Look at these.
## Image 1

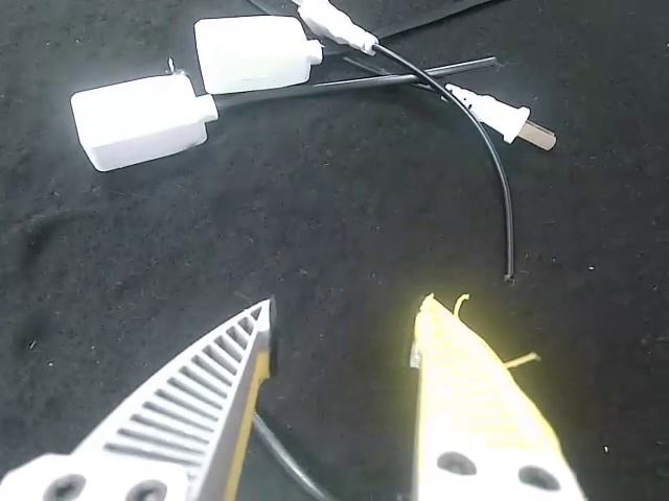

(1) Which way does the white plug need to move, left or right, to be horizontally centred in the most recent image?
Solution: right
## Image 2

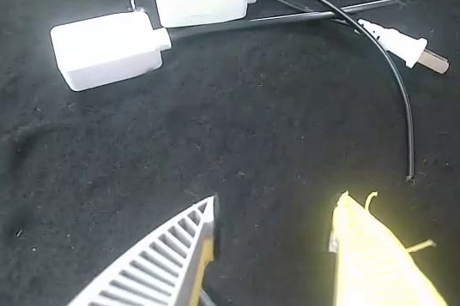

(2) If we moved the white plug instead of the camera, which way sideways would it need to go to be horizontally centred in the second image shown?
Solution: right
